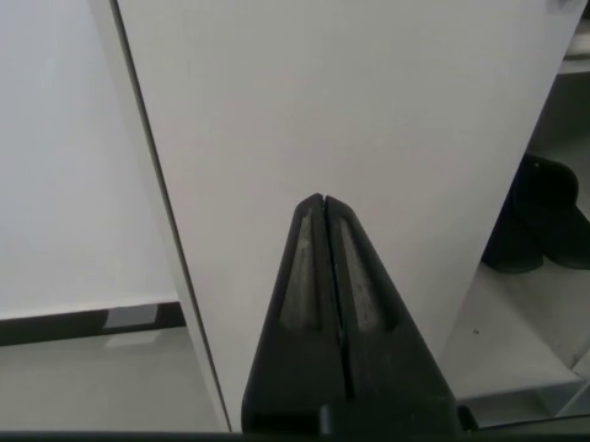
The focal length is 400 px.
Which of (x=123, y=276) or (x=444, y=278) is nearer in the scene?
(x=444, y=278)

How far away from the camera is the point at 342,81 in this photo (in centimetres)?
23.3

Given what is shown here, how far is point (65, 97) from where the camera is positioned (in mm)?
459

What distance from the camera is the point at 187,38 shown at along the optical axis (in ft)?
0.669

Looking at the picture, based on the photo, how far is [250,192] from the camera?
0.274m

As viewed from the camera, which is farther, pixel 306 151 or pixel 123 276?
pixel 123 276

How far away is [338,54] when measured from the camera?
0.731 feet

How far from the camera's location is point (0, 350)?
27.63 inches

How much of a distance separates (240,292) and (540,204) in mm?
361

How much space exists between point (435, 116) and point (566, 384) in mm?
527

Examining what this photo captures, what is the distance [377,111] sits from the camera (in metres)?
0.249

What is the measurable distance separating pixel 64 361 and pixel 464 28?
0.768 m

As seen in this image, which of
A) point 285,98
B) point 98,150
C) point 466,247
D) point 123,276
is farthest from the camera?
point 123,276

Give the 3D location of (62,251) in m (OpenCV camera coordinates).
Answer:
(-0.355, 0.046, 0.603)

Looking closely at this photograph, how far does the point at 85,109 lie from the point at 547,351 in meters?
0.695

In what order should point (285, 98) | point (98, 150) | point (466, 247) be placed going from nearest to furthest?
1. point (285, 98)
2. point (466, 247)
3. point (98, 150)

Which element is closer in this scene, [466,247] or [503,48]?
[503,48]

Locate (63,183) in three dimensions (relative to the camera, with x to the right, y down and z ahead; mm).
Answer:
(-309, -50, 529)

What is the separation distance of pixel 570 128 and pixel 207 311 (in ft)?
1.710

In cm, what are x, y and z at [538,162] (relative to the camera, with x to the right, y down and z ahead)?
(30.3, -7.2, 49.7)

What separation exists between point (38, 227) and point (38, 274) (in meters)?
0.100

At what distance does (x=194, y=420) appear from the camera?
0.620 metres

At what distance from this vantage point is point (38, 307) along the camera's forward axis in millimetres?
670
